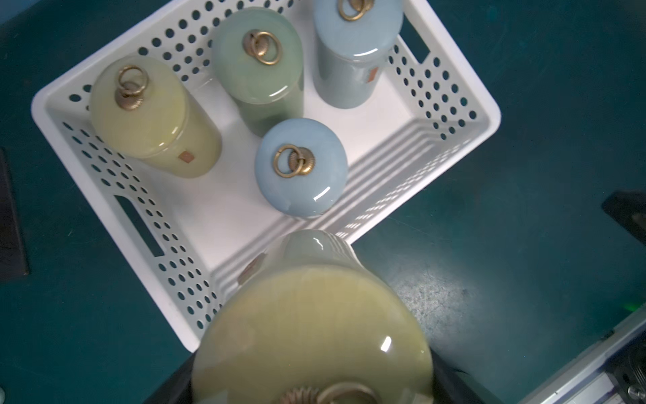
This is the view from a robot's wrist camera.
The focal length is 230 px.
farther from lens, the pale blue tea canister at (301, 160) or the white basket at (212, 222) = white basket
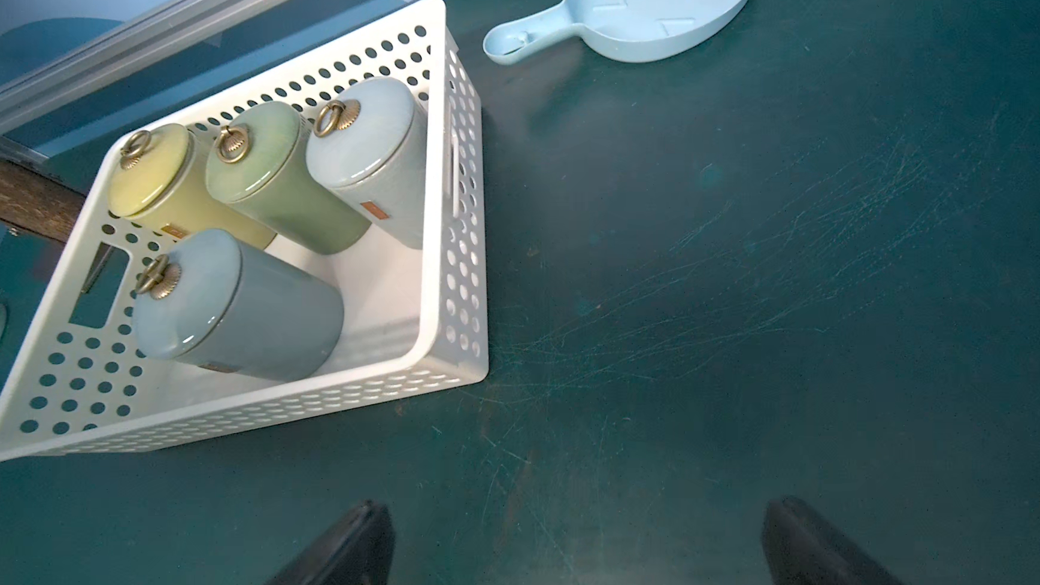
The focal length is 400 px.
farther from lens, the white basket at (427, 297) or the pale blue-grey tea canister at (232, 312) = pale blue-grey tea canister
